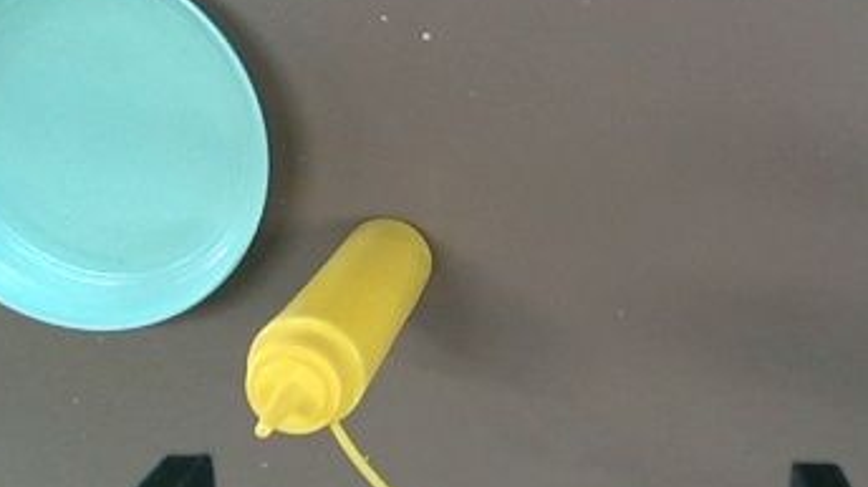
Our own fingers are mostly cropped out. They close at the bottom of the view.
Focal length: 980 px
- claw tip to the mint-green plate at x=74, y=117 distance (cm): 43
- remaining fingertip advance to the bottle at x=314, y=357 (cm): 21
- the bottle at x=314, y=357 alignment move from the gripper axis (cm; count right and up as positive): (-9, -5)
